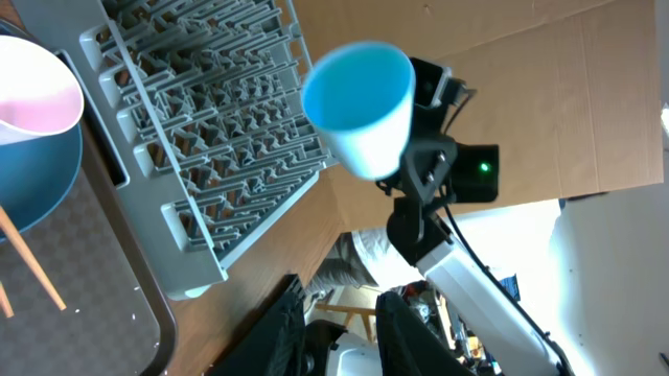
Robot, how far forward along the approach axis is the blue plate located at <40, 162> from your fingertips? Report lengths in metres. 0.22 metres
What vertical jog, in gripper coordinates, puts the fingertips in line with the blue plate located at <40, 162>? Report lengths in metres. down: 0.04 metres
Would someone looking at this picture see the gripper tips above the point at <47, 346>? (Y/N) Y
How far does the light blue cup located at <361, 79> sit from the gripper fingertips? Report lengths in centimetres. 16 centimetres
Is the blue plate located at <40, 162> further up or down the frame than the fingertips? up
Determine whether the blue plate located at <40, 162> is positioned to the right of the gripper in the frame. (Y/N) N
